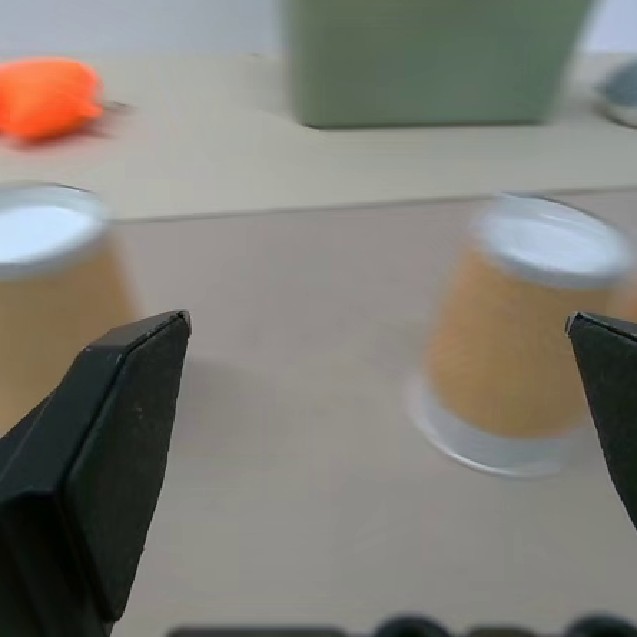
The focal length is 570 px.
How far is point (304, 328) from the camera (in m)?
0.275
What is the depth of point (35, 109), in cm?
41.4
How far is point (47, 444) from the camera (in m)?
0.063
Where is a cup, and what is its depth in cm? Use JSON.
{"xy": [500, 404], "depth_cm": 19.6}
